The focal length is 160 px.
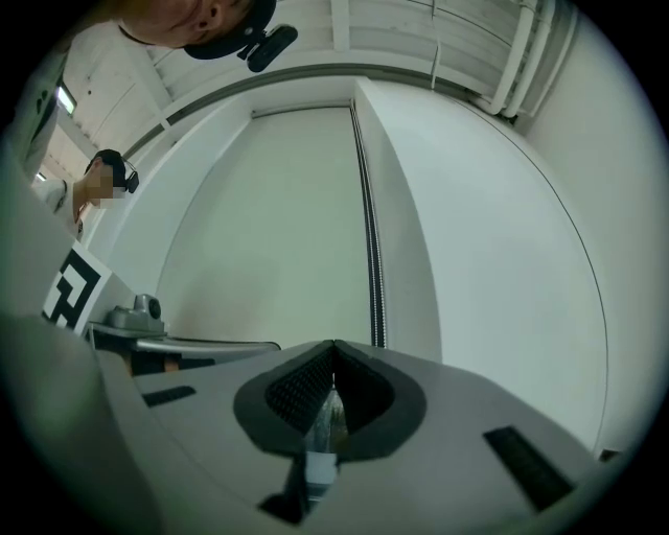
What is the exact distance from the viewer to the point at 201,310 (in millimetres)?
347

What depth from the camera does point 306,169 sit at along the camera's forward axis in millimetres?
532

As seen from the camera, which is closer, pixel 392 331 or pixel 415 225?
pixel 415 225

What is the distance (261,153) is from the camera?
0.60 meters

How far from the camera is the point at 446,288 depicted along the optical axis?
6.04 inches

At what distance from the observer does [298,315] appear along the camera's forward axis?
0.35 meters

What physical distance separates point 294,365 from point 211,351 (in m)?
0.06

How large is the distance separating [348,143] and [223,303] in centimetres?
77.5

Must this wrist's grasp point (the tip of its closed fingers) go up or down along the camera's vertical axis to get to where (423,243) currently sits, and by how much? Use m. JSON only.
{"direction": "up", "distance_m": 0.080}

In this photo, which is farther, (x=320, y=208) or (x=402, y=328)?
(x=320, y=208)

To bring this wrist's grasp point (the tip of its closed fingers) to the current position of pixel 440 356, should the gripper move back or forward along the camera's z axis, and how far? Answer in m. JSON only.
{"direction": "forward", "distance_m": 0.025}

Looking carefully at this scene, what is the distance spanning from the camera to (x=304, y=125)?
69.3cm

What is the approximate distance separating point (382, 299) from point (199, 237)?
1.979 ft

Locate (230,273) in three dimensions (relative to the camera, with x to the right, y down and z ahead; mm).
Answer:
(-286, 20, 386)

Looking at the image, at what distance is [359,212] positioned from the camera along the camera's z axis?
17.81 inches

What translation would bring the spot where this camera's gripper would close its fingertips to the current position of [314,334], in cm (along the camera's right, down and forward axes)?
(-4.0, 10.1, 22.6)

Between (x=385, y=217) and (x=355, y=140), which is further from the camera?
(x=355, y=140)

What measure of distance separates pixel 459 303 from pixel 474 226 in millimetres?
130

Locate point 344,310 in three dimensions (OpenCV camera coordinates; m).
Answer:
(0.021, 0.103, 0.353)

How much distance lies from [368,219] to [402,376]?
17.02 inches

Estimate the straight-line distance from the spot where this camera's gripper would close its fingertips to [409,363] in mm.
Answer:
59

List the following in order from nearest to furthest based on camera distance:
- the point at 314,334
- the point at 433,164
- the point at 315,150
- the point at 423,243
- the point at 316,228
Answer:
the point at 423,243
the point at 433,164
the point at 314,334
the point at 316,228
the point at 315,150

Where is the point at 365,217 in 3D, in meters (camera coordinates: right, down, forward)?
(0.088, -0.140, 0.445)

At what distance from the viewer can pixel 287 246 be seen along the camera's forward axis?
0.41 m

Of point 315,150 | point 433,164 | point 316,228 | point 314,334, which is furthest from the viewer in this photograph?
point 315,150

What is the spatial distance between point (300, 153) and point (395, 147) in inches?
19.10

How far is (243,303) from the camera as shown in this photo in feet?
1.17
